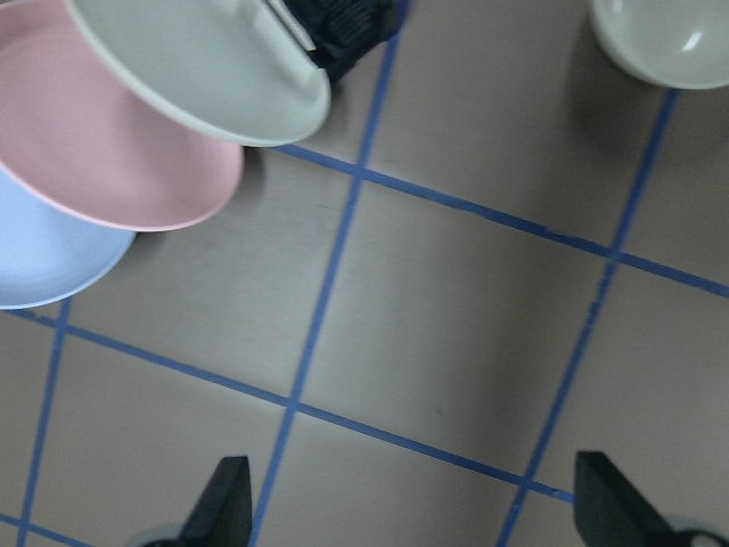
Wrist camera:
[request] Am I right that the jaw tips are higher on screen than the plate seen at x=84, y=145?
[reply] Nope.
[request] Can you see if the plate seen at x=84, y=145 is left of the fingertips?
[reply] Yep.
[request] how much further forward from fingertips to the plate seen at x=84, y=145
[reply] 27.2 cm.
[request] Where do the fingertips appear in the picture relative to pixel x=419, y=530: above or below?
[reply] Above.
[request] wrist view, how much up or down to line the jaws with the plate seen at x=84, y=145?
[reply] Up 13.1 cm.
